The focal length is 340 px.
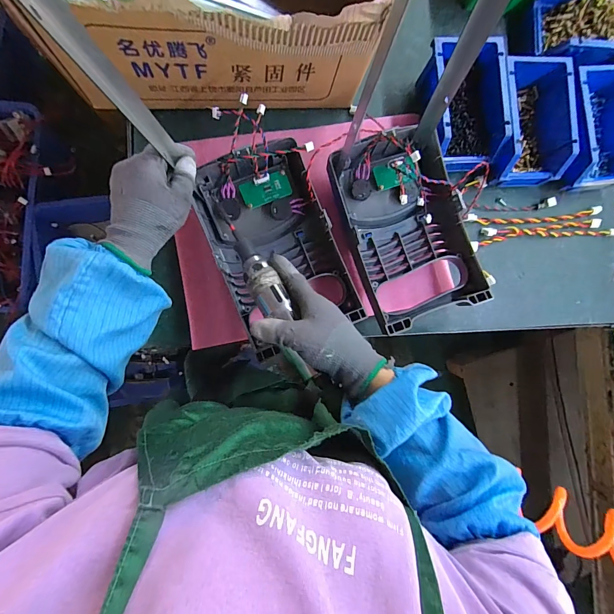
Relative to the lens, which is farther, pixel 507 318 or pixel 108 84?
pixel 507 318

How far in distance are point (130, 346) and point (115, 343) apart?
0.063 ft

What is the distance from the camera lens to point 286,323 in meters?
0.335

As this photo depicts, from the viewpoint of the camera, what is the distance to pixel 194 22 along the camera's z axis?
1.108 feet

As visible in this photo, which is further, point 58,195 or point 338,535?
point 58,195

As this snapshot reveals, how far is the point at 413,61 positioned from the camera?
21.28 inches

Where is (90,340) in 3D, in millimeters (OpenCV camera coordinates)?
(-191, 29, 301)

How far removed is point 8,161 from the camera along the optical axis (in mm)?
970

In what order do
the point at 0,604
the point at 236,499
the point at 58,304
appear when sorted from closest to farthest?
the point at 0,604 < the point at 236,499 < the point at 58,304

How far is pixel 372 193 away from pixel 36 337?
427 millimetres

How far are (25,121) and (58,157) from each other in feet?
0.409

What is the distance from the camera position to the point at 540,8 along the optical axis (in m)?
0.503

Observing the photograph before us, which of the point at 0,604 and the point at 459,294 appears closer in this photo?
the point at 0,604

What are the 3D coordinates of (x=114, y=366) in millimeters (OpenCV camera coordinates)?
(-182, 56, 324)

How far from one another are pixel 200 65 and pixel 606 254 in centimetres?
65.7

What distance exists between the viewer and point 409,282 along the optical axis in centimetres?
51.9

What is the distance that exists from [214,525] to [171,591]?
1.51 inches

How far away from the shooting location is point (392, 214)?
1.635ft

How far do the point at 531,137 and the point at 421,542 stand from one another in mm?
584

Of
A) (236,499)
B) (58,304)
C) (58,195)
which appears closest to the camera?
(236,499)

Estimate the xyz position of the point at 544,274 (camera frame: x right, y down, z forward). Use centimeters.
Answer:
(38.1, -5.2, 54.7)

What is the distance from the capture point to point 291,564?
0.601 ft

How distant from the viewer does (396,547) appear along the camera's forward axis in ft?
0.683
